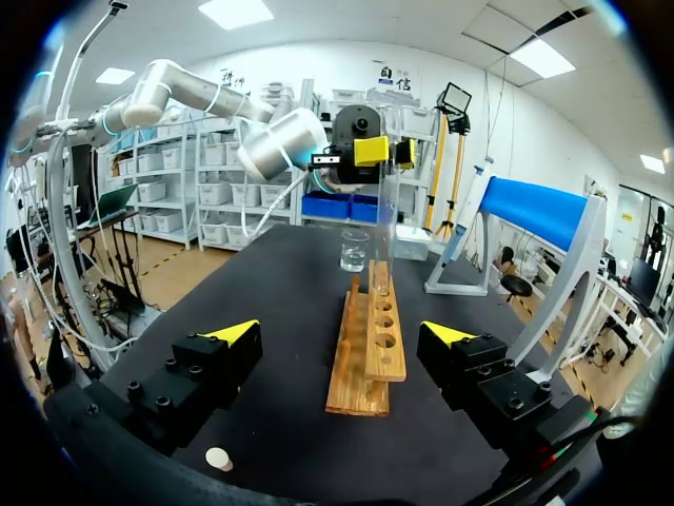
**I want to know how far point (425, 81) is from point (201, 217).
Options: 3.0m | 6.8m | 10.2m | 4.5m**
3.0m

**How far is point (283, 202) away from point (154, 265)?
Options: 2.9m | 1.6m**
1.6m

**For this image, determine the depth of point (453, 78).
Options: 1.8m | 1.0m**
1.8m

